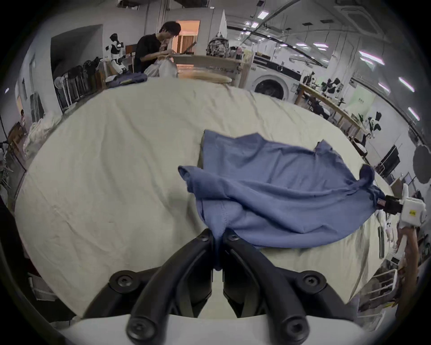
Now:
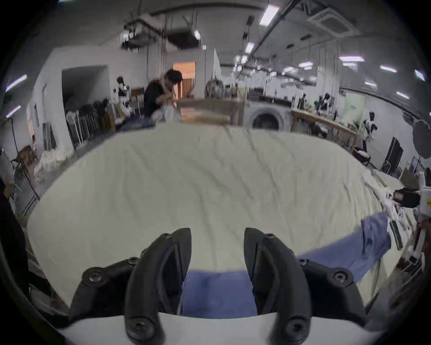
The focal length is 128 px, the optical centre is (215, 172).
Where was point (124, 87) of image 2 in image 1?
[118, 45]
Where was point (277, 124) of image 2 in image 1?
[282, 94]
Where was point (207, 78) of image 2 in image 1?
[211, 37]
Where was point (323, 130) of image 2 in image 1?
[326, 111]
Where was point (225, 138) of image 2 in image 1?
[225, 97]
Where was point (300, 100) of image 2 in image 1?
[307, 76]
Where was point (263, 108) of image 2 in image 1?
[269, 74]
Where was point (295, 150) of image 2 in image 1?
[301, 125]
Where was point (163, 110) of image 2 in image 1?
[157, 64]
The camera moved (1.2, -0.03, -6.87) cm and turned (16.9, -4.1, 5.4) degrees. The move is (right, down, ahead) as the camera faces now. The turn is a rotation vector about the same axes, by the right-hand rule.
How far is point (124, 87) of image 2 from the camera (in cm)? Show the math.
In image 1: (118, 45)
Lens distortion: too large to triangulate
Depth ≈ 233.7 cm
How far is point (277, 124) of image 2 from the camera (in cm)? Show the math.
In image 1: (282, 94)
Lens distortion: too large to triangulate
Depth ≈ 140.4 cm
